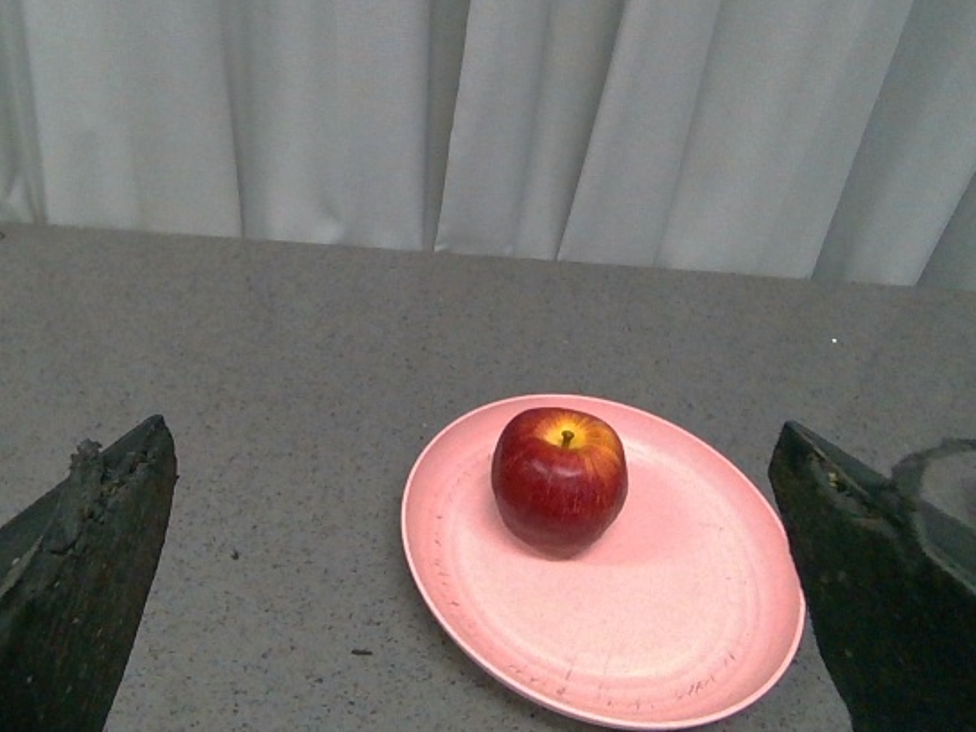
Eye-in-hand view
(1) Tell me how wide the apple located at (560,478) is. Round it. Reply in plain English.
Solution: From the image, the width of the apple located at (560,478) is estimated at 7 cm.
(2) Let me know the depth of the plate located at (670,605). Round it. Reply in plain English.
Solution: Relative to the camera, the plate located at (670,605) sits at a depth of 40 cm.
(3) At what distance from the camera does the apple located at (560,478) appear? Round it. Reply in plain English.
Solution: From where the picture was taken, the apple located at (560,478) is about 39 cm away.
